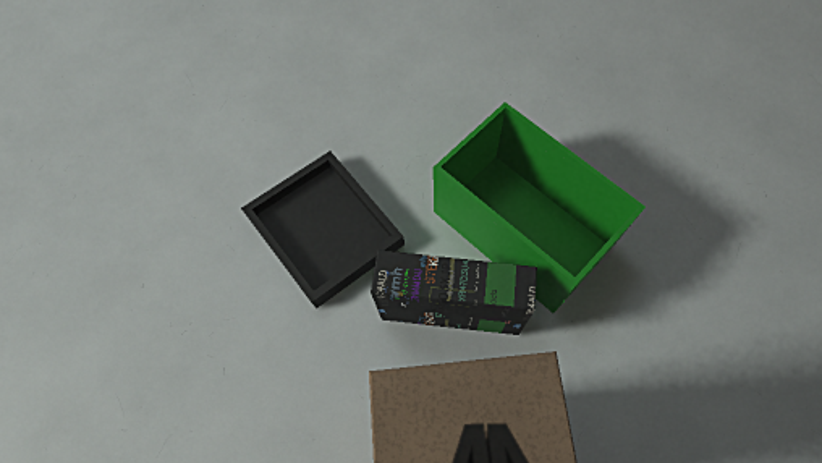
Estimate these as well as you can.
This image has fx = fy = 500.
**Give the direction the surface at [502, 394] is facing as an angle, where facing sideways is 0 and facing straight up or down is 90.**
90 degrees.

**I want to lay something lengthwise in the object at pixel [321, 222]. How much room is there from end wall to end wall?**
7.6 centimeters.

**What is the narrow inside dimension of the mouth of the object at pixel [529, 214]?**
6.1 centimeters.

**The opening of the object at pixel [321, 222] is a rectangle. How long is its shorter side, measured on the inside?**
6.4 centimeters.

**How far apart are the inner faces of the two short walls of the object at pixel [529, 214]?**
10.4 centimeters.

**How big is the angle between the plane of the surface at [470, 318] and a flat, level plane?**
90 degrees.

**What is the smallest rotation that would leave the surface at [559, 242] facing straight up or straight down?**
0 degrees.

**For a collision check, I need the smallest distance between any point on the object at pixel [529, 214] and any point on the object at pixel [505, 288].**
0.7 centimeters.

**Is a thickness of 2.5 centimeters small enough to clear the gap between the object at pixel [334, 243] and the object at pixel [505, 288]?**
No.

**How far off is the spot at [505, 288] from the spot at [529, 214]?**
9.9 centimeters.

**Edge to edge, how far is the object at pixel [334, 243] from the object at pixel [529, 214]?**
3.2 centimeters.

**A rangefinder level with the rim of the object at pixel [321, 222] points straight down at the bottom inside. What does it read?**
0.9 centimeters.

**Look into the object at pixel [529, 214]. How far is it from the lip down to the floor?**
5.7 centimeters.

